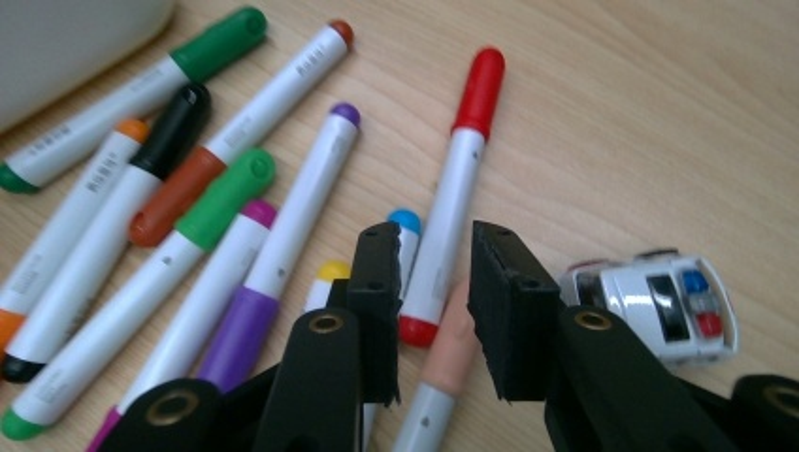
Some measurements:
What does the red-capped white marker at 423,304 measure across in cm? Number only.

1.3

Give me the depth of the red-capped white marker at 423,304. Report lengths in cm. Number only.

15.3

